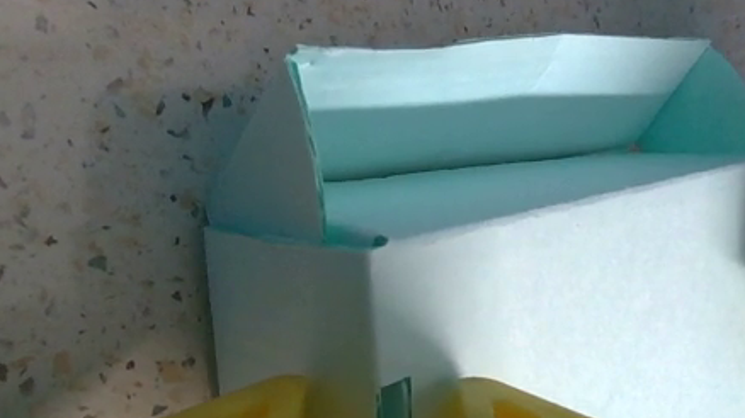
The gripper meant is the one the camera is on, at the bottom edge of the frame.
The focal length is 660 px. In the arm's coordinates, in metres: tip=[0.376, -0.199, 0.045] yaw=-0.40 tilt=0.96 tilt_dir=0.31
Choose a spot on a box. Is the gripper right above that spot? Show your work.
Box: at (558, 325)
Spot straight below the gripper: (379, 413)
Offset right in the image ≈ 0.031 m
Offset up in the image ≈ 0.010 m
Image right, in the arm's axes = (cos(yaw), sin(yaw)) = (cos(-0.40), sin(-0.40)) = (0.921, -0.389)
Image up, in the arm's axes = (-sin(yaw), cos(yaw)) = (0.389, 0.921)
Move = offset right × image right + offset up × image up = 0.031 × (0.921, -0.389) + 0.010 × (0.389, 0.921) = (0.032, -0.003) m
Goal = tip + move = (0.376, -0.199) + (0.032, -0.003) = (0.408, -0.202) m
Length of the move = √(0.032² + (-0.003)²) = 0.032 m
Lined up (within 0.02 m)? 0.032 ≥ 0.02, so no
